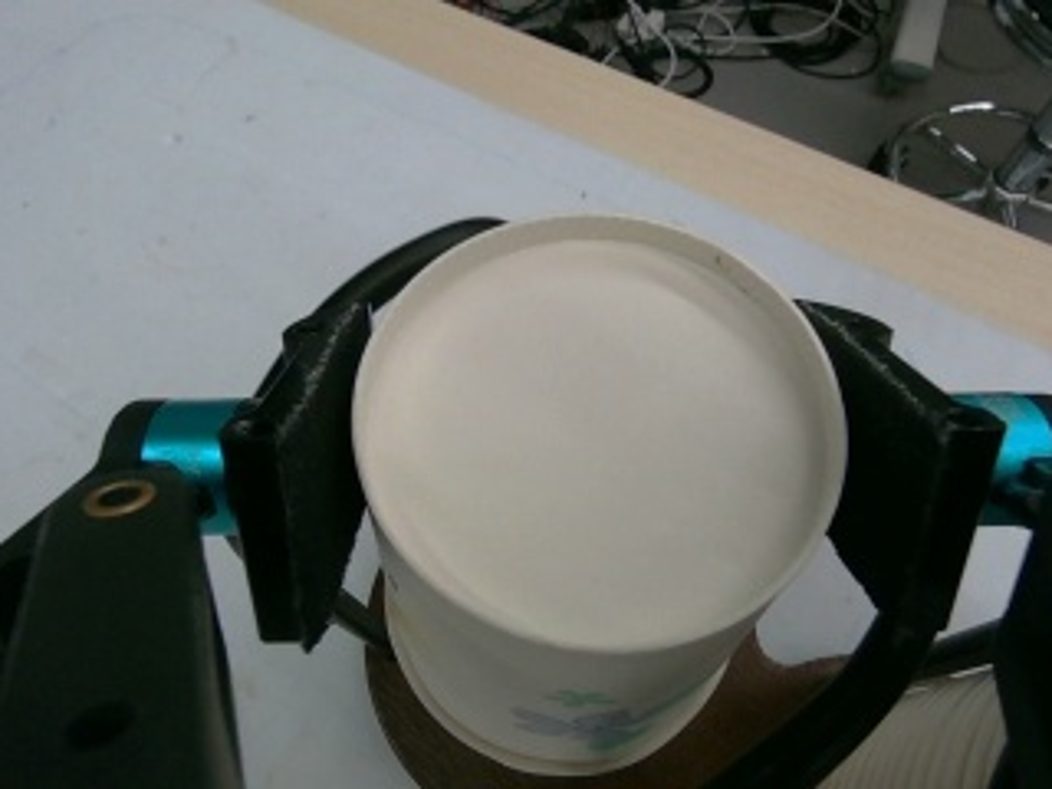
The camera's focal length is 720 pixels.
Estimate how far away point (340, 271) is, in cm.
27.2
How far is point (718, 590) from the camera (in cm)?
7.6
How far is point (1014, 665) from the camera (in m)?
0.072
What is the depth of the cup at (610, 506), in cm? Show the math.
True span ≈ 5.4 cm
Edges: (375, 337), (759, 614)
Apparent span = √((759 − 375)² + (614 − 337)²) = 473 px
Depth = focal length × true span ÷ apparent span = 720 × 5.4 ÷ 473 = 8.2 cm
